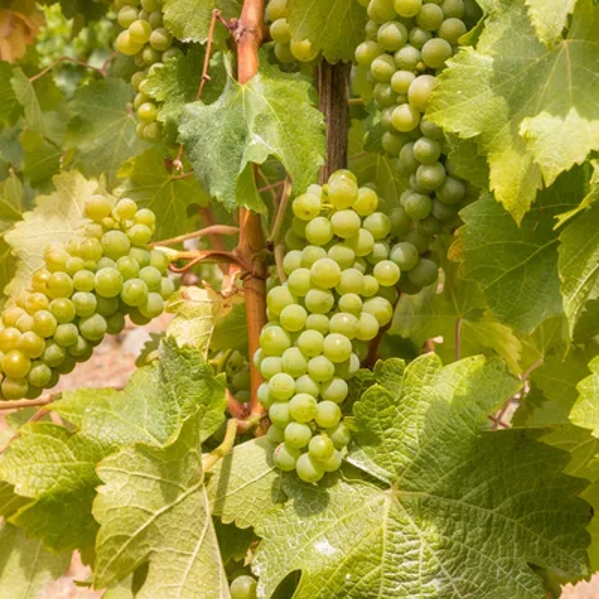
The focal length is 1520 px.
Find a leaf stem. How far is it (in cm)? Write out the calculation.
Pixel: (222, 448)
Edges: (204, 470), (238, 421)
Span in pixels = sqrt((238 - 204)^2 + (470 - 421)^2) = 60 px
Physical span: about 3.2 cm
Depth = focal length * physical span / span in pixels = 1520 * 3.2 / 60 = 81.1 cm
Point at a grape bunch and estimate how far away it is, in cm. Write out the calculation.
Pixel: (328, 318)
Edges: (292, 467), (355, 177)
Span in pixels = sqrt((355 - 292)^2 + (467 - 177)^2) = 297 px
Physical span: about 15.1 cm
Depth = focal length * physical span / span in pixels = 1520 * 15.1 / 297 = 77.3 cm
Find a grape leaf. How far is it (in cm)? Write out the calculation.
Pixel: (150, 400)
Edges: (69, 421), (223, 382)
Span in pixels = sqrt((223 - 69)^2 + (421 - 382)^2) = 159 px
Physical span: about 8.4 cm
Depth = focal length * physical span / span in pixels = 1520 * 8.4 / 159 = 80.3 cm
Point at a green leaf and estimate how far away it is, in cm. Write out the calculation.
Pixel: (159, 518)
Edges: (149, 445), (171, 596)
Span in pixels = sqrt((171 - 149)^2 + (596 - 445)^2) = 153 px
Physical span: about 7.8 cm
Depth = focal length * physical span / span in pixels = 1520 * 7.8 / 153 = 77.5 cm
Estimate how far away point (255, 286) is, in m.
0.851
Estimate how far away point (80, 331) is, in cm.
83.5
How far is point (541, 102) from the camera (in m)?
0.714
